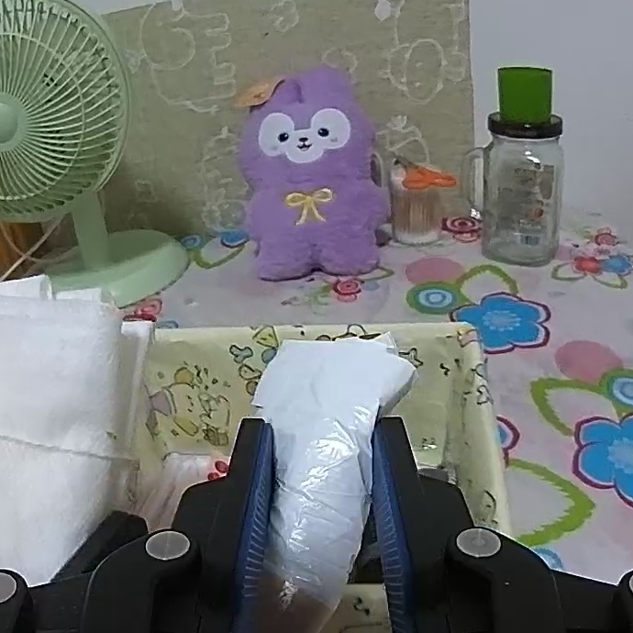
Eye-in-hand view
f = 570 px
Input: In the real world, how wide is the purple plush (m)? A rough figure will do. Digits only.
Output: 0.12
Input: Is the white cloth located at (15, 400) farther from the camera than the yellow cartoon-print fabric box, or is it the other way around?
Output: yellow cartoon-print fabric box
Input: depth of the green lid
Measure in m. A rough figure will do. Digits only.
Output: 0.45
